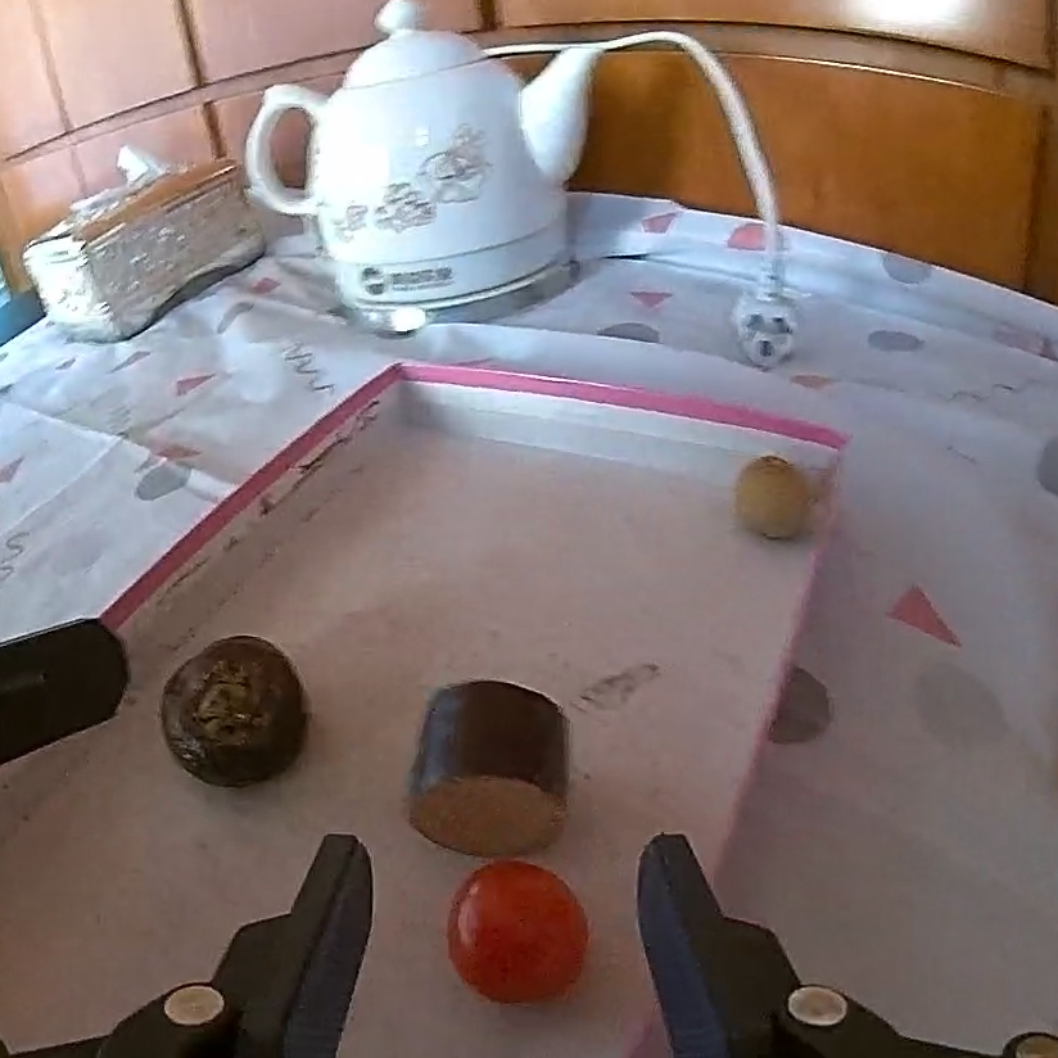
Operator: To stretch a string straight from the camera to one object, which needs the longer string, the red tomato at pixel 516,921 or the white kettle?
Robot: the white kettle
Operator: Moving straight from the camera at a steady speed, which of the red tomato at pixel 516,921 or the white kettle would be reached sooner?
Robot: the red tomato
Operator: If this image loads line by line from the top down, which of the red tomato at pixel 516,921 or the white kettle appears on screen first?
Robot: the white kettle
